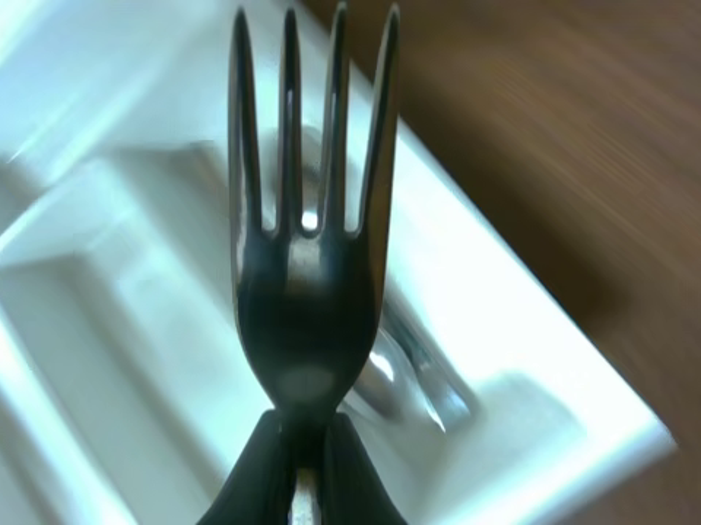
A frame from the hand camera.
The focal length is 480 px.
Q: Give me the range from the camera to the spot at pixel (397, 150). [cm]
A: About 21.1 cm
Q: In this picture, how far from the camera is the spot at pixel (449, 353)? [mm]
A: About 245 mm
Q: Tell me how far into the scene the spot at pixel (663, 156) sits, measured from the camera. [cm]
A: About 24.7 cm
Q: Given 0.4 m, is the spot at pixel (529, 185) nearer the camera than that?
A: Yep
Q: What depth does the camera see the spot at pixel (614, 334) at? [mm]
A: About 245 mm
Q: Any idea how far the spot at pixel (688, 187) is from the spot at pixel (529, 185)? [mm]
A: About 72 mm
